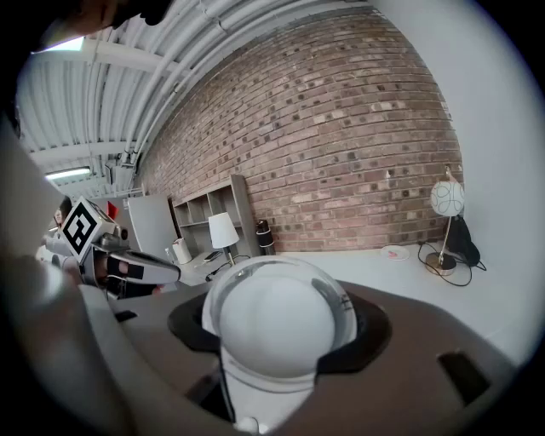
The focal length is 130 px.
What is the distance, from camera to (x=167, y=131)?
1.262m

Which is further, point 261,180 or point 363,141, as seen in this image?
point 261,180

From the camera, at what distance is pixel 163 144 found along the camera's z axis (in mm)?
1346

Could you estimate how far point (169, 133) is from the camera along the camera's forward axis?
1.231m

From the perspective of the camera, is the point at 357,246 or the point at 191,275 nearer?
the point at 357,246

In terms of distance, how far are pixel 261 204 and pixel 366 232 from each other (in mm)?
673

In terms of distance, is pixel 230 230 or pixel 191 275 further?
pixel 191 275

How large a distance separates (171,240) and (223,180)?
1.125 meters

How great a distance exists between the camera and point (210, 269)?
0.853 metres

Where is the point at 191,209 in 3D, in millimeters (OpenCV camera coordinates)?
(-739, -58, 1019)

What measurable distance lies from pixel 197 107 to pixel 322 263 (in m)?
1.702

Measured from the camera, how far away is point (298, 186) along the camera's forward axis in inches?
28.93

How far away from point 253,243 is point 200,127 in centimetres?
116.6

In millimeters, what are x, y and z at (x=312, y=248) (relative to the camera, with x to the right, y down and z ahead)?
(240, 201, 783)

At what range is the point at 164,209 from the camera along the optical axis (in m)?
1.310

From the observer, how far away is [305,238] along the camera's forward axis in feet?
2.601

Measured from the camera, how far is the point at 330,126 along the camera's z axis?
1.885 ft

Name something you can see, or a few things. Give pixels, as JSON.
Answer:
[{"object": "cup", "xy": [274, 328]}]
